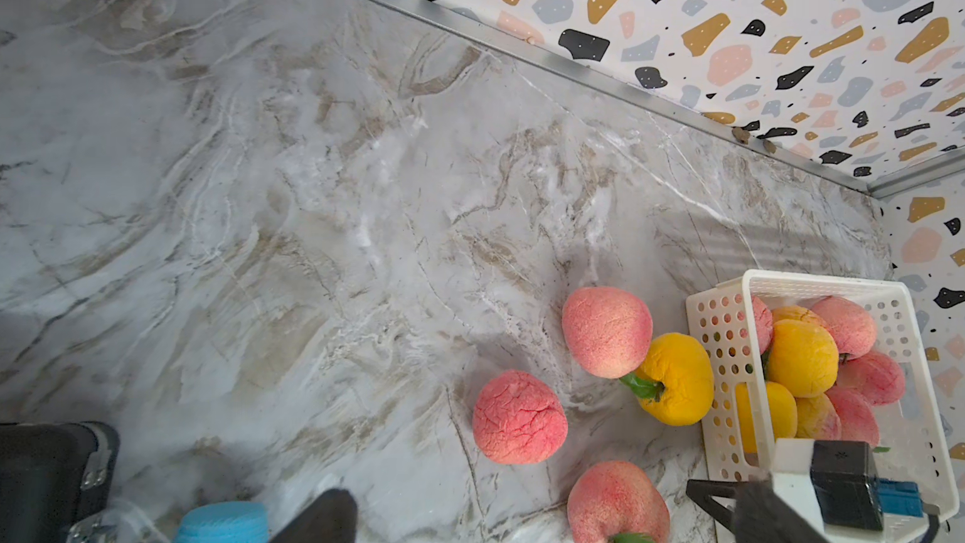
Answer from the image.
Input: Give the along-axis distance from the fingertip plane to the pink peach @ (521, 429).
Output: about 14 cm
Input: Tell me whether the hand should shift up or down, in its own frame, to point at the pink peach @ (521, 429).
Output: down
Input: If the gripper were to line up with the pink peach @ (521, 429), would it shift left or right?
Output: left
